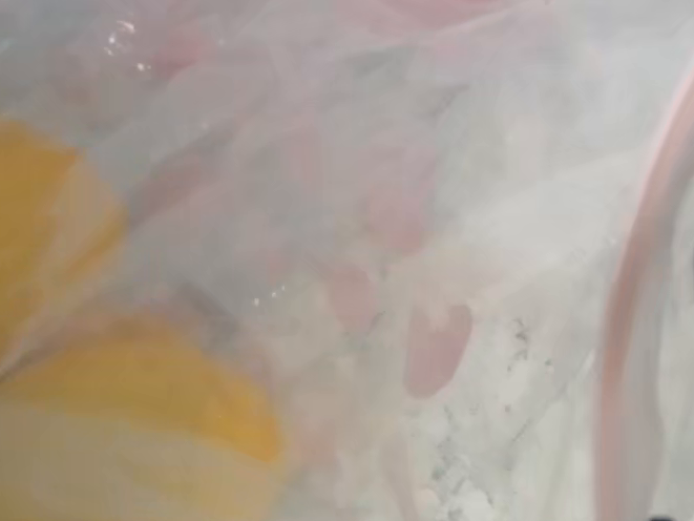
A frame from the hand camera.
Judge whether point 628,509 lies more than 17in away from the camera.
no

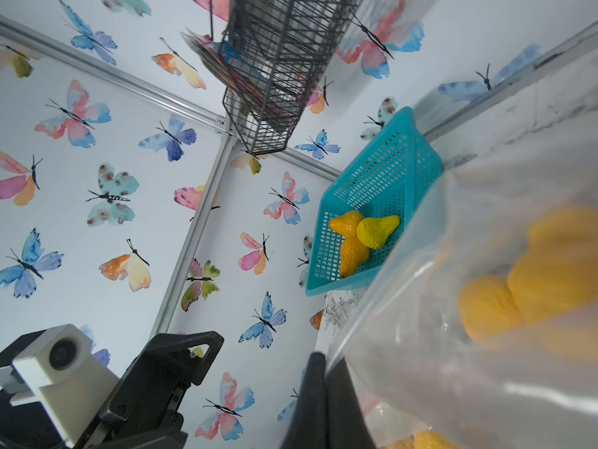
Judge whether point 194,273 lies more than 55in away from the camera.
no

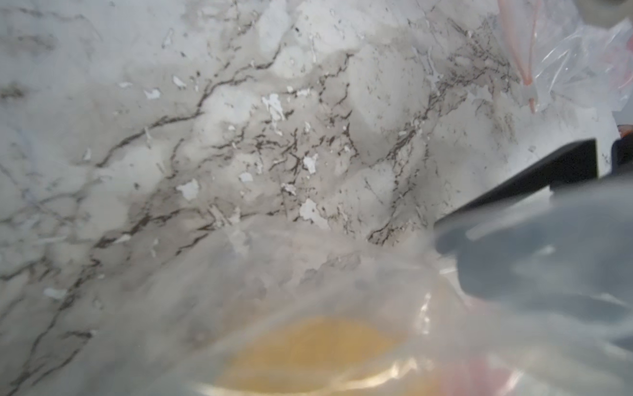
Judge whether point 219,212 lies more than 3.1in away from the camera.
yes

